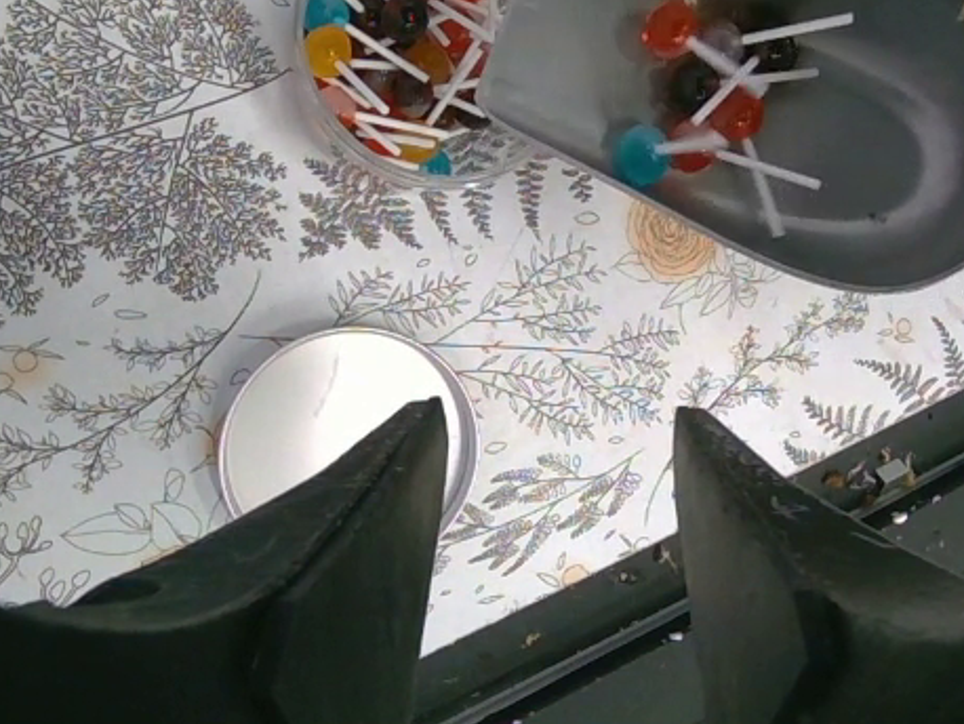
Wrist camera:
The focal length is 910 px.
Question: If an object at the centre and the round lid were listed from right to left, would the round lid be listed after or before the centre object? Answer in JSON.
Answer: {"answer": "after"}

Question: Suppose the gripper grabbed at its current spot and missed the round lid; from the camera's view, was the miss to the right or left of the round lid? Answer in JSON.
Answer: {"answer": "right"}

